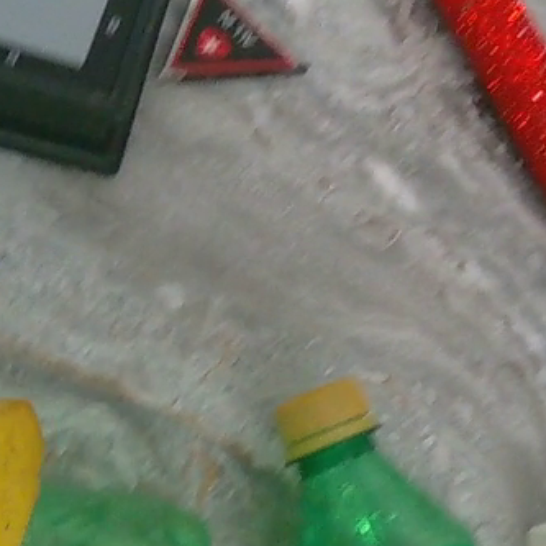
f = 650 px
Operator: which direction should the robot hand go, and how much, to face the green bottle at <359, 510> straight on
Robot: Centering the claw on the green bottle at <359, 510> means moving it 0.1 centimeters right and 8.8 centimeters down.
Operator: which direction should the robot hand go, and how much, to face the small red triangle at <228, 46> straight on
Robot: Centering the claw on the small red triangle at <228, 46> means moving it 5.9 centimeters left and 0.5 centimeters up.
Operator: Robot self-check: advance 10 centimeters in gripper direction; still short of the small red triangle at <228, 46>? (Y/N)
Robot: Y
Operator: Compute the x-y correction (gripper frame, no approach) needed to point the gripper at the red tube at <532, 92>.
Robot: To center the red tube at <532, 92> on the tool axis, the gripper moves 8.6 centimeters right and 2.2 centimeters down.
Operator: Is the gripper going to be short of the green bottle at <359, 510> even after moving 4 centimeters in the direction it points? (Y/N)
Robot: Y
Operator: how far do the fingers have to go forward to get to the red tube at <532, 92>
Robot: The approach depth from the fingertips to the red tube at <532, 92> is about 24.3 centimeters.
